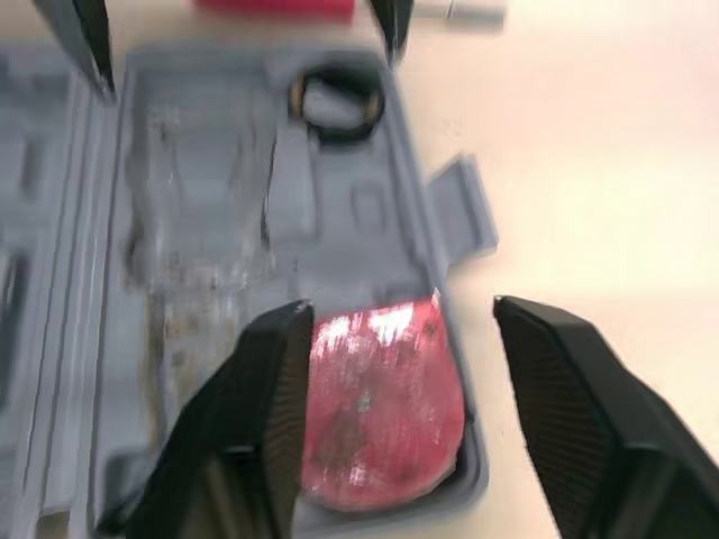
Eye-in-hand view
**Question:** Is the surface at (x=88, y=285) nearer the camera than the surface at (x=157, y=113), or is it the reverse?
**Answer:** the surface at (x=88, y=285)

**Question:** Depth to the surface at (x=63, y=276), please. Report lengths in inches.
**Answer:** ~6in

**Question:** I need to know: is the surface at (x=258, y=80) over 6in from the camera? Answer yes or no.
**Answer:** yes

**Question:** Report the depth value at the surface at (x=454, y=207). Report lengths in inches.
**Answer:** ~8in

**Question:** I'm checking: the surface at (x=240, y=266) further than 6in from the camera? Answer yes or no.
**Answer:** yes

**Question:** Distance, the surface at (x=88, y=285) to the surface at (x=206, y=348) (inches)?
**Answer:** ~2in

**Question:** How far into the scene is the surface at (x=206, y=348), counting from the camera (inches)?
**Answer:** ~7in

